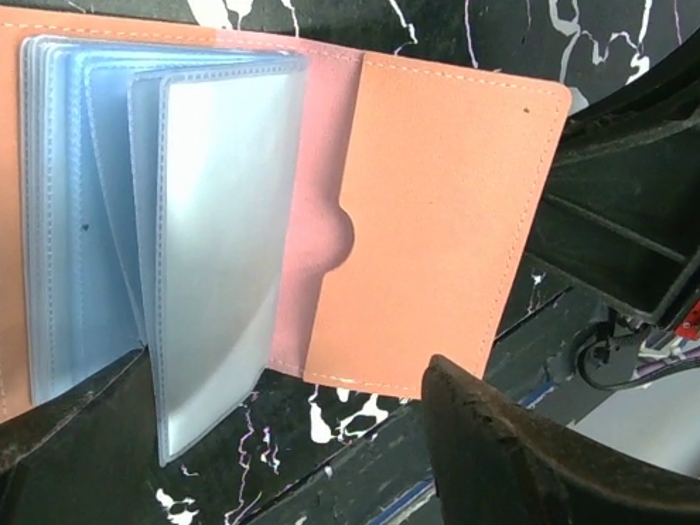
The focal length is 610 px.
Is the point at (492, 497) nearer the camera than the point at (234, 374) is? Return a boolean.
true
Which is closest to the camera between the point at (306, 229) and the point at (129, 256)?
the point at (129, 256)
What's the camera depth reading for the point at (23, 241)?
0.136 meters
